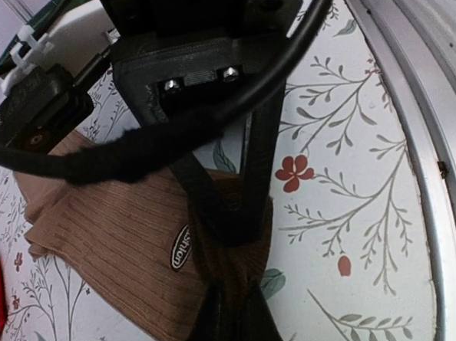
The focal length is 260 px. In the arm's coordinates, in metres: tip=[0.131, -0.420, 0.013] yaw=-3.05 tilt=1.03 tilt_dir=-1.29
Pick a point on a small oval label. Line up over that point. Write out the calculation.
Small oval label: at (180, 250)
Going straight down, the gripper lands at: (235, 290)
Offset right in the image: about -0.027 m
Offset up in the image: about 0.020 m
Image right, in the arm's axes = (cos(yaw), sin(yaw)) = (cos(-3.05), sin(-3.05)) = (-0.996, -0.091)
Image up, in the arm's axes = (-sin(yaw), cos(yaw)) = (0.091, -0.996)
Move = offset right * image right + offset up * image up = -0.027 * (-0.996, -0.091) + 0.020 * (0.091, -0.996) = (0.029, -0.017) m
New position = tip + move = (0.131, -0.420) + (0.029, -0.017) = (0.160, -0.437) m
Length of the move = sqrt(0.029^2 + (-0.017)^2) = 0.034 m
Lined up before moving (within 0.02 m)? 0.034 >= 0.02, so no
